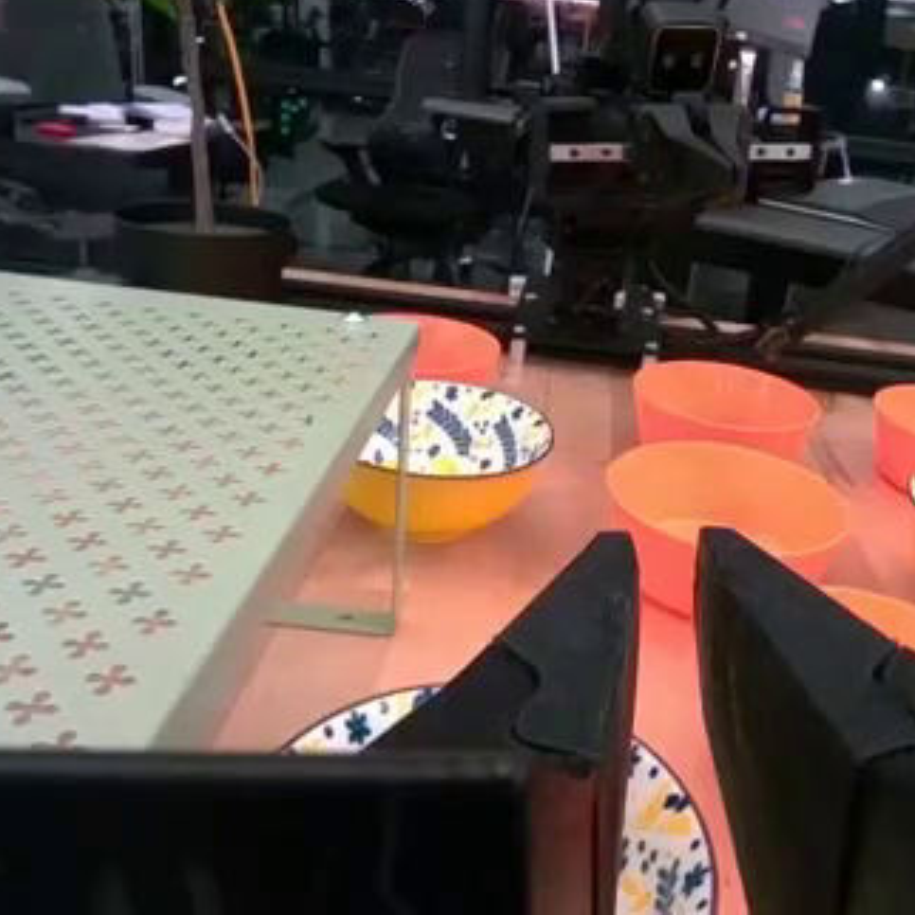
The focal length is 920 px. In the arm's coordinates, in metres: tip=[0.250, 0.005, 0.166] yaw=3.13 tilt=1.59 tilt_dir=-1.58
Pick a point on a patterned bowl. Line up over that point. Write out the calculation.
Patterned bowl: at (669, 862)
Spot straight below the gripper: (616, 853)
Error right in the picture ≈ 0.029 m
Error up in the picture ≈ 0.087 m
Picture right, in the arm's axes = (cos(yaw), sin(yaw)) = (cos(3.13), sin(3.13)) = (-1.000, 0.012)
Picture up, in the arm's axes = (-sin(yaw), cos(yaw)) = (-0.012, -1.000)
Move = error right × picture right + error up × picture up = 0.029 × (-1.000, 0.012) + 0.087 × (-0.012, -1.000) = (-0.030, -0.087) m
Goal = tip + move = (0.250, 0.005) + (-0.030, -0.087) = (0.220, -0.082) m
Distance to move = √((-0.030)² + (-0.087)²) = 0.092 m
Lined up already (within 0.02 m)? 0.092 ≥ 0.02, so no
